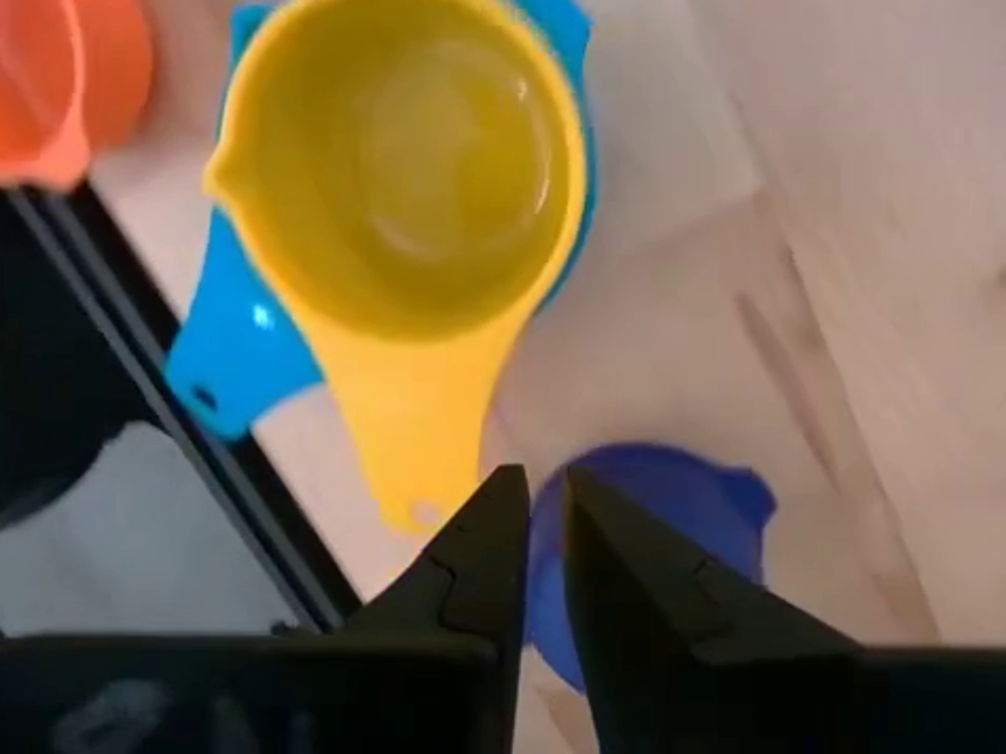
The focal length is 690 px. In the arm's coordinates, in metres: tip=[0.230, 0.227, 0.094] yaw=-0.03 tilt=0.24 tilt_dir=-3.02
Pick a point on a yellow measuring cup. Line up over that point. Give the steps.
Yellow measuring cup: at (399, 170)
Where the gripper would land: (594, 299)
Offset right in the picture ≈ -0.055 m
Offset up in the picture ≈ 0.036 m
Picture right, in the arm's axes = (cos(yaw), sin(yaw)) = (cos(-0.03), sin(-0.03)) = (1.000, -0.030)
Picture up, in the arm's axes = (-sin(yaw), cos(yaw)) = (0.030, 1.000)
Move = offset right * picture right + offset up * picture up = -0.055 * (1.000, -0.030) + 0.036 * (0.030, 1.000) = (-0.054, 0.038) m
Goal = tip + move = (0.230, 0.227) + (-0.054, 0.038) = (0.176, 0.265) m
Distance to move = sqrt((-0.054)^2 + 0.038^2) = 0.066 m
Lined up before the move (within 0.02 m)? 0.066 >= 0.02, so no
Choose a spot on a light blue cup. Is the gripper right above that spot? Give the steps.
Light blue cup: at (242, 363)
Where the gripper would land: (594, 299)
Offset right in the picture ≈ -0.083 m
Offset up in the picture ≈ -0.006 m
Picture right, in the arm's axes = (cos(yaw), sin(yaw)) = (cos(-0.03), sin(-0.03)) = (1.000, -0.030)
Picture up, in the arm's axes = (-sin(yaw), cos(yaw)) = (0.030, 1.000)
Move = offset right * picture right + offset up * picture up = -0.083 * (1.000, -0.030) + (-0.006) * (0.030, 1.000) = (-0.083, -0.004) m
Goal = tip + move = (0.230, 0.227) + (-0.083, -0.004) = (0.147, 0.223) m
Distance to move = sqrt((-0.083)^2 + (-0.004)^2) = 0.083 m
Lined up (within 0.02 m)? 0.083 >= 0.02, so no
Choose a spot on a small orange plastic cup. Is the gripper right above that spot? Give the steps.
Small orange plastic cup: at (3, 73)
Where the gripper would land: (594, 299)
Offset right in the picture ≈ -0.180 m
Offset up in the picture ≈ 0.062 m
Picture right, in the arm's axes = (cos(yaw), sin(yaw)) = (cos(-0.03), sin(-0.03)) = (1.000, -0.030)
Picture up, in the arm's axes = (-sin(yaw), cos(yaw)) = (0.030, 1.000)
Move = offset right * picture right + offset up * picture up = -0.180 * (1.000, -0.030) + 0.062 * (0.030, 1.000) = (-0.178, 0.067) m
Goal = tip + move = (0.230, 0.227) + (-0.178, 0.067) = (0.052, 0.294) m
Distance to move = sqrt((-0.178)^2 + 0.067^2) = 0.190 m
Lined up (within 0.02 m)? 0.190 >= 0.02, so no
